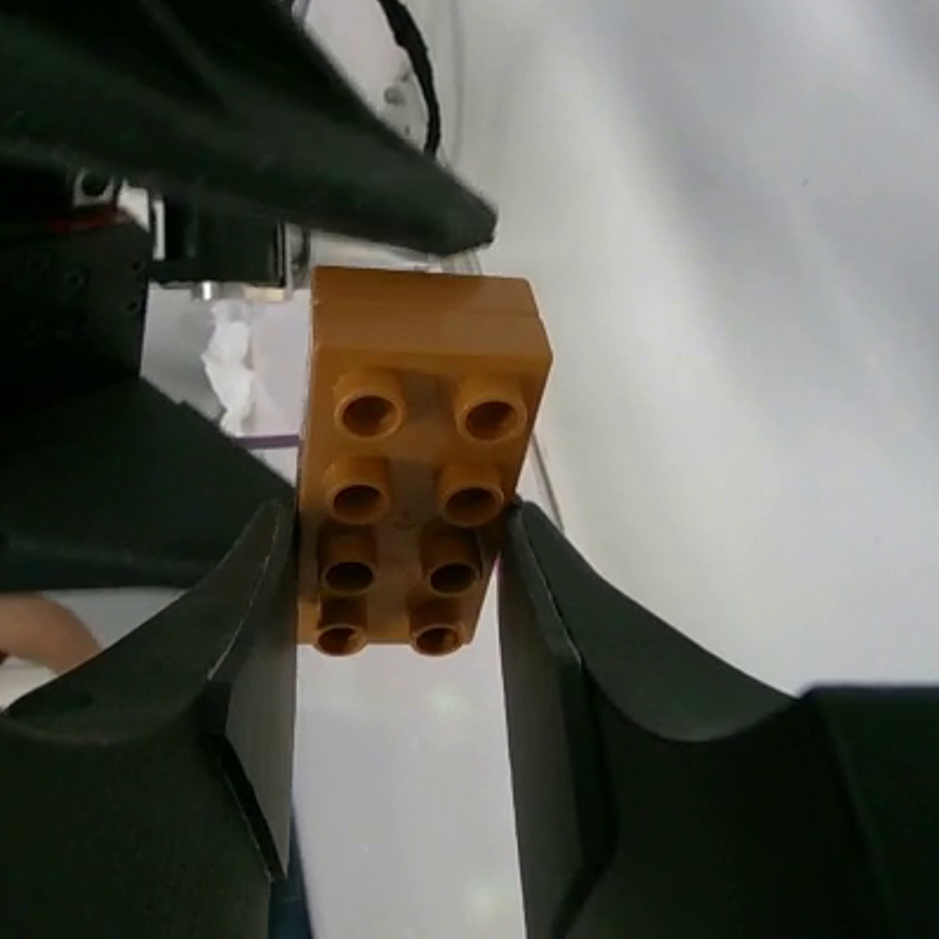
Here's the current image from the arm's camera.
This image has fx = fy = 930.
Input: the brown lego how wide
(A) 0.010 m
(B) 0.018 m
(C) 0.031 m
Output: (C)
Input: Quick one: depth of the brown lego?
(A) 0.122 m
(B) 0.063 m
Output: (A)
